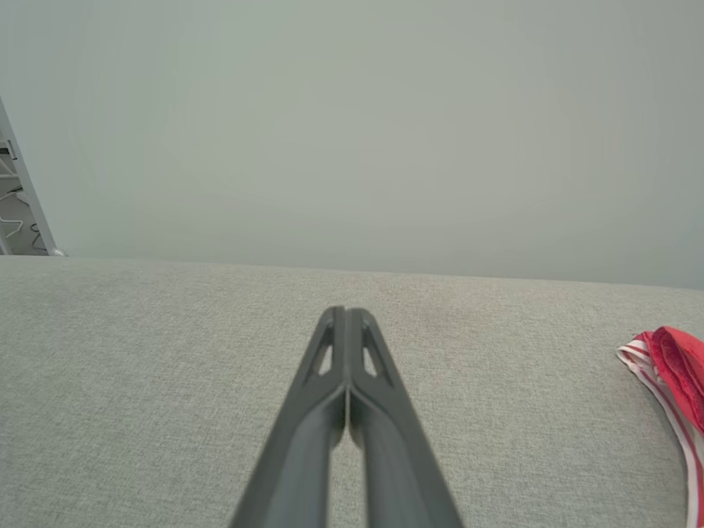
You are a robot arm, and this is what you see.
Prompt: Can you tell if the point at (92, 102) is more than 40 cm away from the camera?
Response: Yes.

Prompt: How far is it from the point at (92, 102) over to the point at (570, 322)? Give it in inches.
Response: As the crow flies, the point at (92, 102) to the point at (570, 322) is 29.1 in.

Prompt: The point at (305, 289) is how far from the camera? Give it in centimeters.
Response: The point at (305, 289) is at a depth of 43.3 cm.

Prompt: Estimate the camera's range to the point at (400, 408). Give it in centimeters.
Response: The camera sees the point at (400, 408) at a depth of 7.5 cm.

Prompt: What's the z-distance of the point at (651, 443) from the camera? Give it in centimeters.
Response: Relative to the camera, the point at (651, 443) sits at a depth of 25.9 cm.

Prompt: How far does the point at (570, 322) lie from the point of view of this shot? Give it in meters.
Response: Seen from the camera, the point at (570, 322) lies at a depth of 0.382 m.

